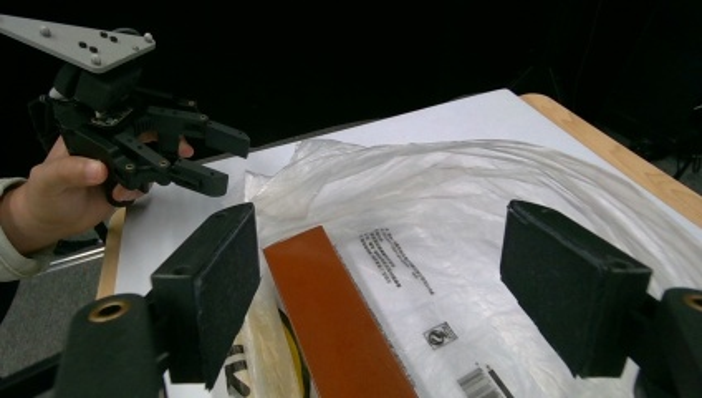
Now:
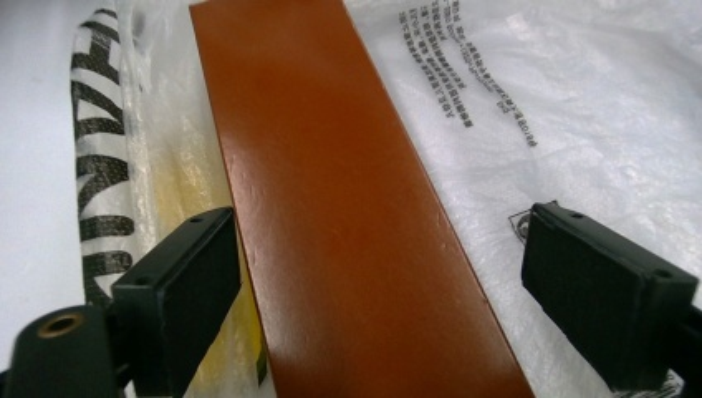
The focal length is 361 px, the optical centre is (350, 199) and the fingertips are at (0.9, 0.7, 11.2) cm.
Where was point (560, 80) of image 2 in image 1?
[442, 257]
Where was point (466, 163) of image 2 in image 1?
[399, 307]
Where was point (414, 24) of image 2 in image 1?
[365, 234]
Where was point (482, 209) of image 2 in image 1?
[409, 331]
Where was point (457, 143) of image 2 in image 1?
[394, 296]
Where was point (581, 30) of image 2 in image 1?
[449, 230]
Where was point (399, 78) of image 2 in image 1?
[360, 264]
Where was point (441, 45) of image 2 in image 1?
[380, 243]
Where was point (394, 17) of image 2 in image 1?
[355, 233]
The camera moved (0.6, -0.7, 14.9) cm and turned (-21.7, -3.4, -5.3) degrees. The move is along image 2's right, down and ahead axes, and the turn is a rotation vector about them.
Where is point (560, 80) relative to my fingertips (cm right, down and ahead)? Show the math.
Match in image 1: (442, 257)
Lens distortion: small
With the camera's turn undone = (442, 257) rotated by (21.7, 3.4, 5.3) degrees = (467, 128)
Parallax in x = 467 - 560 = -93 px
Pixels from centre = 467 - 350 = 117 px
Depth = (focal length * move right - pixels from centre * move ahead) / parallax = (361 * 0.6 - 117 * 14.9) / (-93) = (216.6 - 1743.3) / (-93) = -1526.7 / (-93) = 16.4 cm
Right of the camera = (x - centre x) * depth / focal length = (560 - 350) * 16.4 / 361 = 9.5 cm
Down from the camera = (y - centre y) * depth / focal length = (80 - 199) * 16.4 / 361 = -5.4 cm
Offset = (right, down, depth) - fingertips = (9.5, -5.4, 16.4) - (0.9, 0.7, 11.2) = (8.6, -6.1, 5.2) cm
Between the fingers? no
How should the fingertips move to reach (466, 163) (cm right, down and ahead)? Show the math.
Match in image 1: (399, 307)
Lens distortion: small
With the camera's turn undone = (399, 307) rotated by (21.7, 3.4, 5.3) degrees = (415, 173)
Parallax in x = 415 - 466 = -51 px
Pixels from centre = 415 - 350 = 65 px
Depth = (focal length * move right - pixels from centre * move ahead) / parallax = (361 * 0.6 - 65 * 14.9) / (-51) = (216.6 - 968.5) / (-51) = -751.9 / (-51) = 14.7 cm
Right of the camera = (x - centre x) * depth / focal length = (466 - 350) * 14.7 / 361 = 4.7 cm
Down from the camera = (y - centre y) * depth / focal length = (163 - 199) * 14.7 / 361 = -1.5 cm
Offset = (right, down, depth) - fingertips = (4.7, -1.5, 14.7) - (0.9, 0.7, 11.2) = (3.8, -2.2, 3.5) cm
Between the fingers? no
